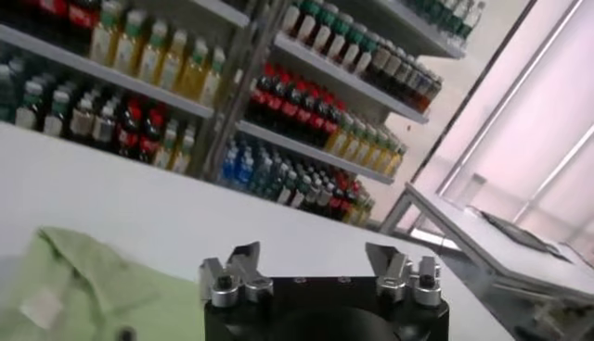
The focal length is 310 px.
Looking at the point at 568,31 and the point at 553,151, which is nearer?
the point at 568,31

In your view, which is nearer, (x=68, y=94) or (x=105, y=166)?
(x=105, y=166)

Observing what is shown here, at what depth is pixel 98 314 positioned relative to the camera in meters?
0.258

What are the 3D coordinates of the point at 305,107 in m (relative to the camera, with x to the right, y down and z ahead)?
(0.037, -0.293, 1.310)

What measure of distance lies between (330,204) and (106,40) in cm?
113.7

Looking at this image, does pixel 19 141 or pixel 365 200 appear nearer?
pixel 19 141

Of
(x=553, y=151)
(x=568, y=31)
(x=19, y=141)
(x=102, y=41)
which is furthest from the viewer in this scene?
(x=553, y=151)

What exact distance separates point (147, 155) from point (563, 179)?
3884 mm

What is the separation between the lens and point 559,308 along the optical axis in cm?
268.3

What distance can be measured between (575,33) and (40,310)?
3406 mm

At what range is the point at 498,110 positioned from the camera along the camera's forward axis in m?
2.502

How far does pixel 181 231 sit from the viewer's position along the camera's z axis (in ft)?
1.316

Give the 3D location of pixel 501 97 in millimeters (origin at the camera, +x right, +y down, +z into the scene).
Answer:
(1659, -631, 2462)

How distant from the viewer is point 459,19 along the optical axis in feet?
4.529

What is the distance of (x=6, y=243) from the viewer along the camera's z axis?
0.275 m

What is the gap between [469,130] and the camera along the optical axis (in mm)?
2526

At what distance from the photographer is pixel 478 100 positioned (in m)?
2.417

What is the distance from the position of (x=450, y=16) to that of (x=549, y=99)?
194.0 cm

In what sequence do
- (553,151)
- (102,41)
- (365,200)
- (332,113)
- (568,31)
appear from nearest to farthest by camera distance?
(102,41) → (332,113) → (365,200) → (568,31) → (553,151)

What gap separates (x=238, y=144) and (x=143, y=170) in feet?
3.221

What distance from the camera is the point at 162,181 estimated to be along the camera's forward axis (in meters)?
0.479

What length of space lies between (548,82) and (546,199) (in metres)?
1.363

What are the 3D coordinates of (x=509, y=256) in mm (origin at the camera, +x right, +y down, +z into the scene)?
(812, 309, 1163)
